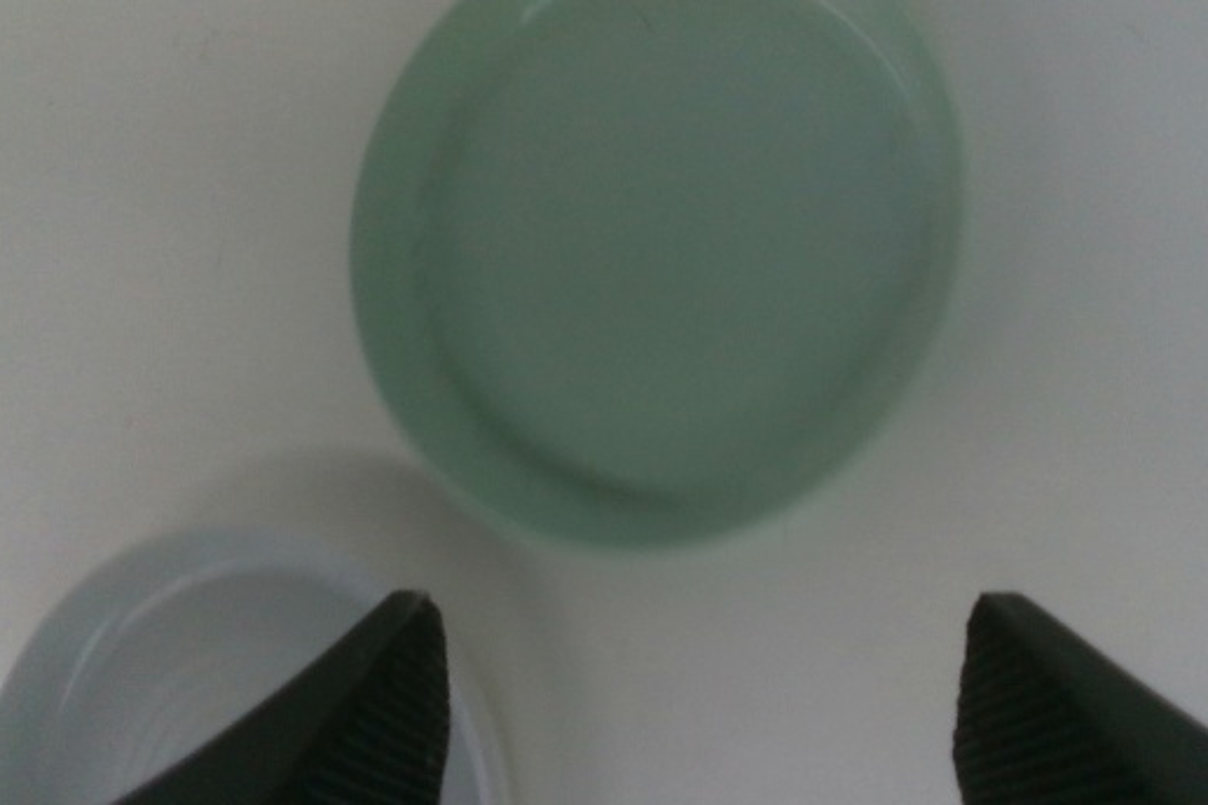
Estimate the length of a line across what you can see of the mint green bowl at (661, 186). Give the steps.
Physical size: about 18.3 cm
Edge pixels: (352, 255), (953, 255)
Size in the image = 953 - 352 = 601 px
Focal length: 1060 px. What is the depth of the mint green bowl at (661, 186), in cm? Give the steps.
Distance = focal length * physical size / size in the image = 1060 * 18.3 / 601 = 32.3 cm
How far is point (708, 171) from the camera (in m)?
0.316
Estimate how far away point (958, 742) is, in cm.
11.8
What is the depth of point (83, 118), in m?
0.398
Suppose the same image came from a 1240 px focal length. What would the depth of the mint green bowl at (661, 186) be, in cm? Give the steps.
Distance = focal length * physical size / size in the image = 1240 * 18.3 / 601 = 37.8 cm
